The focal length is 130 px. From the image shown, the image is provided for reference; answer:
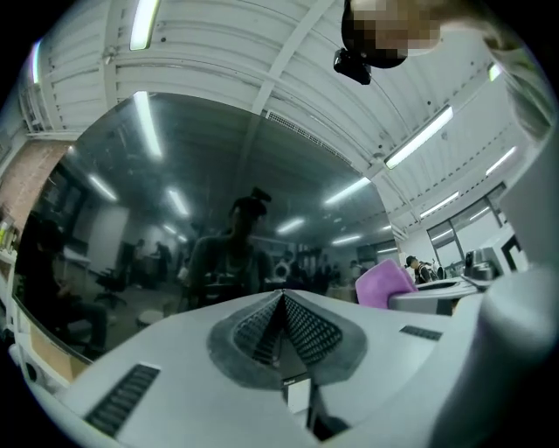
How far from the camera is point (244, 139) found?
314mm

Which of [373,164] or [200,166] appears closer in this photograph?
[200,166]

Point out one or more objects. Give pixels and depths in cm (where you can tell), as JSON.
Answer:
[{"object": "screen", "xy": [174, 227]}, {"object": "purple cloth", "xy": [384, 285], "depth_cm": 12.9}]

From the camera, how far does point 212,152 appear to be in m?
0.258

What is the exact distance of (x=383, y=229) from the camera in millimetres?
516

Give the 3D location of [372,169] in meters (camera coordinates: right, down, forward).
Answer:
(1.456, -0.915, 1.738)

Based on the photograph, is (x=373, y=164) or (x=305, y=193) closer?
(x=305, y=193)

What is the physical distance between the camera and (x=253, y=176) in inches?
11.25

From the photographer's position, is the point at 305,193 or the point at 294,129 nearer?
the point at 305,193

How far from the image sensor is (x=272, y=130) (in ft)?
1.274

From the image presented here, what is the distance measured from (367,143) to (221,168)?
2078 mm

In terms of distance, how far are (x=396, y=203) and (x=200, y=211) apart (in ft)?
12.502

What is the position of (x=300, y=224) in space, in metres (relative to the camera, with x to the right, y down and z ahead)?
(0.048, -0.006, 0.300)

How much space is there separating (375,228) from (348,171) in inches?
11.21

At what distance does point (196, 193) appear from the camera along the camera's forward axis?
21.5cm

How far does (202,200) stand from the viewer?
0.216 metres

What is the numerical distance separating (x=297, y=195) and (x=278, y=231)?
4.62 inches

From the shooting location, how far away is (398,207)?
8.871 ft
